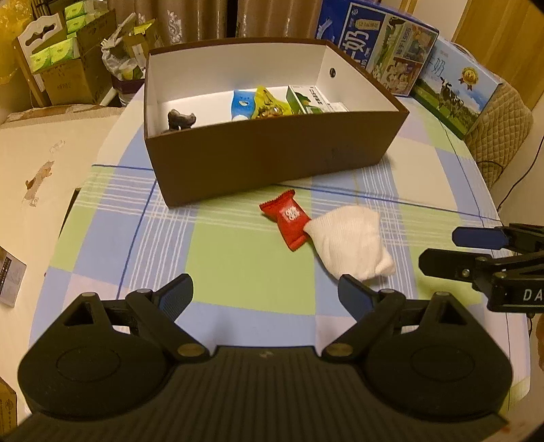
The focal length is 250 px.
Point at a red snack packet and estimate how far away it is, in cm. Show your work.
Pixel: (287, 221)
Endpoints: (276, 198), (302, 244)
Span in pixels = √((302 − 276)² + (244 − 198)²) = 53 px
Actual span ≈ 6.5 cm
Distance from the camera = focal length × actual span ÷ span in pixels = 250 × 6.5 ÷ 53 = 30.7 cm
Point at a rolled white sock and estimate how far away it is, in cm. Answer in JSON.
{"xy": [352, 243], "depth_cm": 25.4}
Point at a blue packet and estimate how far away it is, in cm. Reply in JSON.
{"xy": [242, 104], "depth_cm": 42.4}
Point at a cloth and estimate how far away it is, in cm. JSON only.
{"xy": [238, 258], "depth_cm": 28.7}
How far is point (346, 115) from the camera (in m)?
0.270
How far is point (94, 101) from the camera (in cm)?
85.9
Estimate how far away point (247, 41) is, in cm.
36.9
